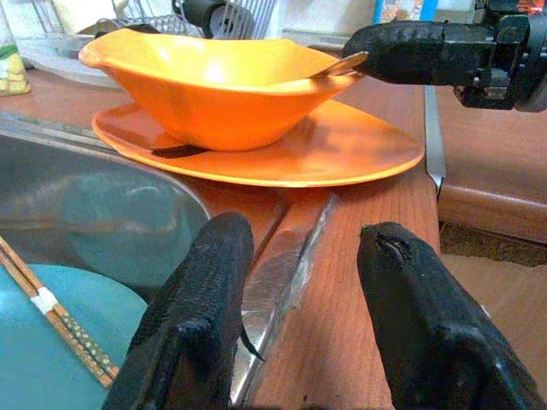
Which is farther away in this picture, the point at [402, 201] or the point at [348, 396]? point at [402, 201]
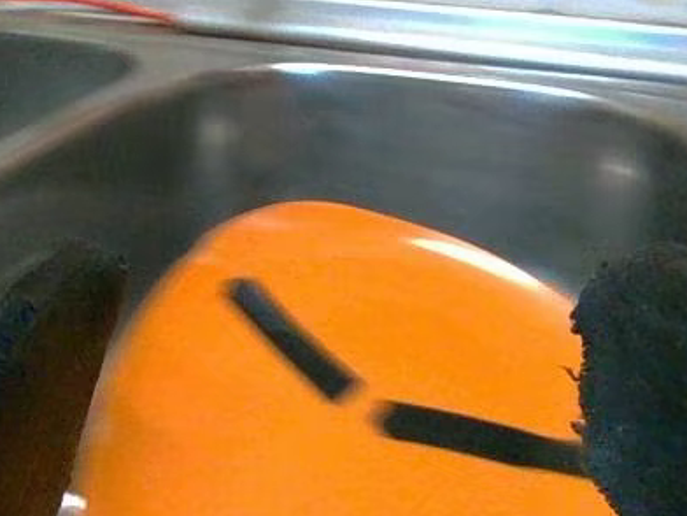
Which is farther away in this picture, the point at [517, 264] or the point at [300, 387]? point at [517, 264]
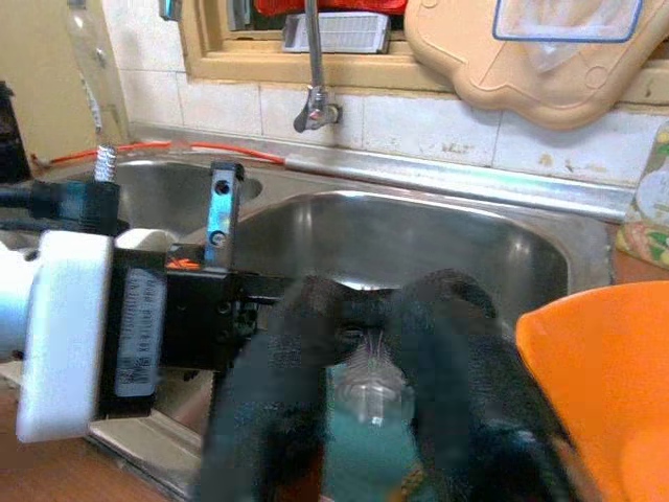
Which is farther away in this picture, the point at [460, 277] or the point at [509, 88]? point at [509, 88]
